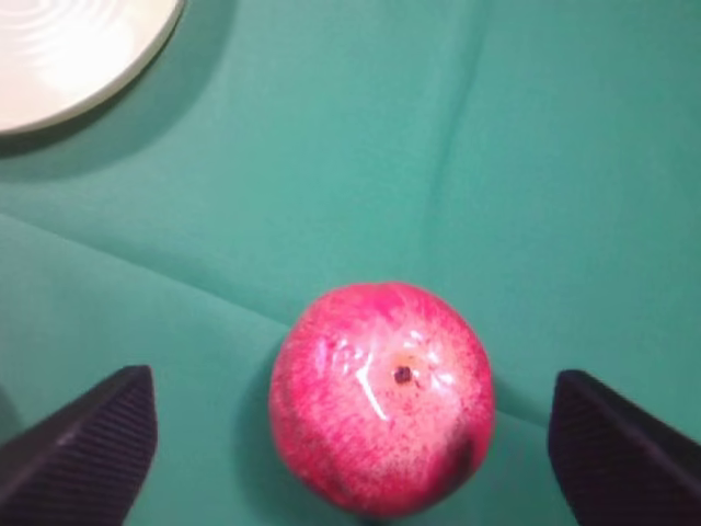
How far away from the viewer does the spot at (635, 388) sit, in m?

0.230

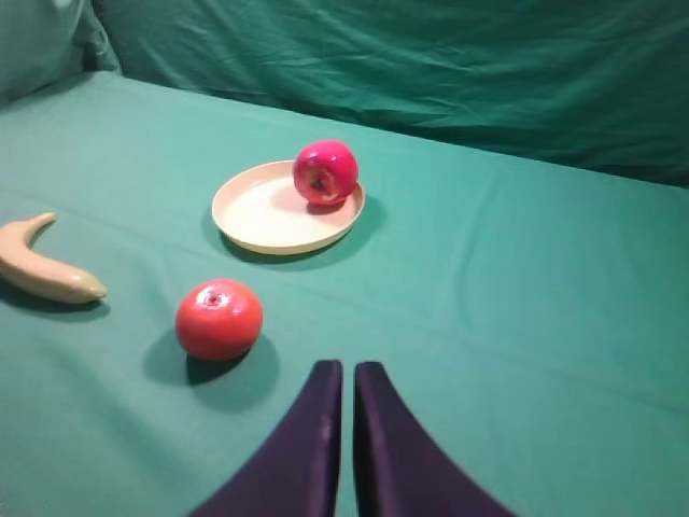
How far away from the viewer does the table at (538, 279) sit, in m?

0.567

